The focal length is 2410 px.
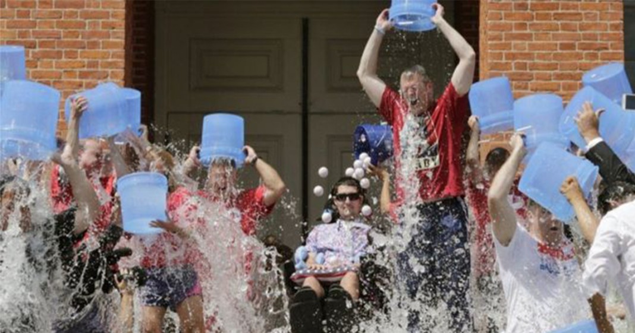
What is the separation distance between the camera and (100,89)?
539 inches

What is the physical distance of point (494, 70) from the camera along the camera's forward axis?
16543 mm

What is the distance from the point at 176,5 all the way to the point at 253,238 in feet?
20.1

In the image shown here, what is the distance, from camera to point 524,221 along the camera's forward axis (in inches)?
489

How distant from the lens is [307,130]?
20.2m

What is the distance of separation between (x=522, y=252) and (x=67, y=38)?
6.38 m

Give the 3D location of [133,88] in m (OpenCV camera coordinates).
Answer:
(-1.47, -0.63, 19.29)

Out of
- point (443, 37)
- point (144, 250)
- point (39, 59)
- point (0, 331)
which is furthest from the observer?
point (443, 37)

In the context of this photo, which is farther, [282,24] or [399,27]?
[282,24]

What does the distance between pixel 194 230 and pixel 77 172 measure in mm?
1693

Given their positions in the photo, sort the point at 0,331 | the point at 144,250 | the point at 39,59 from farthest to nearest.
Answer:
the point at 39,59
the point at 144,250
the point at 0,331

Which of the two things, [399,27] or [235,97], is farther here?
[235,97]

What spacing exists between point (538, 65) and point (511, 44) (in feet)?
0.77

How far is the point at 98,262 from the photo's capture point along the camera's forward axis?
491 inches

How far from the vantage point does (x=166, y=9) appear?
797 inches

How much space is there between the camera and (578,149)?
13.3 meters

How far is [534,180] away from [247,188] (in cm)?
768

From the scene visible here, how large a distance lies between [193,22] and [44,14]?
364 centimetres

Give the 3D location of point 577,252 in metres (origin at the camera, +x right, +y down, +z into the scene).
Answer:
(1.35, 0.45, 12.47)

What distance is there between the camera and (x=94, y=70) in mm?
16618

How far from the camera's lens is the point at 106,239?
12.7m

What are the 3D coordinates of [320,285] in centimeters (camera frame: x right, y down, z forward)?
(2, 72, 1445)

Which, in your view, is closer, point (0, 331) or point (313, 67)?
point (0, 331)
